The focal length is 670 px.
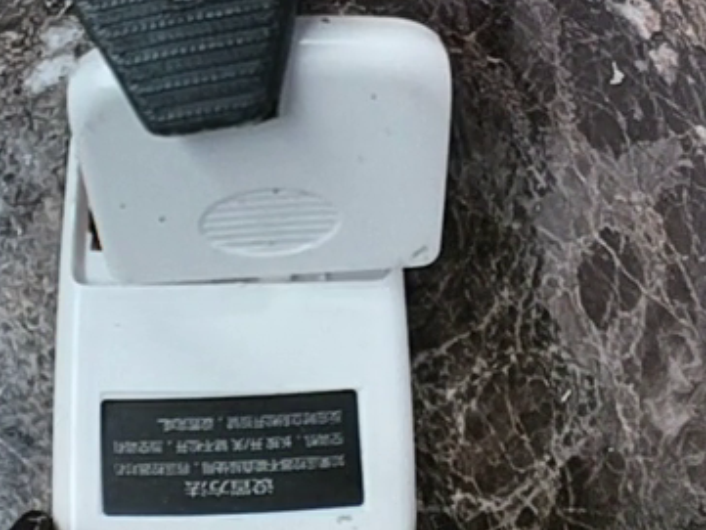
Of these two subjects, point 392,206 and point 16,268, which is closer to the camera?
point 392,206

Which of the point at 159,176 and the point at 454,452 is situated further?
the point at 454,452

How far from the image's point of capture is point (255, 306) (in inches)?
3.82

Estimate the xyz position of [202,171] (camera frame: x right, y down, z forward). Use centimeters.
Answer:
(-1.9, -1.2, 8.3)

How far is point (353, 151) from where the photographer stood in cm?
8.5

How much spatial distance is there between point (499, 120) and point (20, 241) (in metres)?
0.097

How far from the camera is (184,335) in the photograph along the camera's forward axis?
94 mm

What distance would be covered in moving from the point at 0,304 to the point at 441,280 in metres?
0.080

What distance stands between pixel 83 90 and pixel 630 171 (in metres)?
0.109

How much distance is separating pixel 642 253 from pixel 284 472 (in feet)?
0.274

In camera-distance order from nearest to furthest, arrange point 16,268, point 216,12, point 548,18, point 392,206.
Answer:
point 216,12, point 392,206, point 16,268, point 548,18

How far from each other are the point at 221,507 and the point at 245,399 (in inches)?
0.62

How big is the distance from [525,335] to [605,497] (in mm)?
34

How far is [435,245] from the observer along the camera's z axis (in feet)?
0.318

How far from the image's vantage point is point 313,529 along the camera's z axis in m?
0.089

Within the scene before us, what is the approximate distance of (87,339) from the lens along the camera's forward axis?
0.301ft

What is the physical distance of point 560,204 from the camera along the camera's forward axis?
12.9 cm

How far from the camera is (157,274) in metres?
0.093

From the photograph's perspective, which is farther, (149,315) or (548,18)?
(548,18)

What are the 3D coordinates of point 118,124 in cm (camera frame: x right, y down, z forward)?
(-2.8, -1.7, 7.7)

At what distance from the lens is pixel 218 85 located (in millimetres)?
72

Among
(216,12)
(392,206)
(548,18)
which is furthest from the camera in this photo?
(548,18)

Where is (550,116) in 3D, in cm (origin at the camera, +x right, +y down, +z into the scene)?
(4.2, -3.0, 13.5)
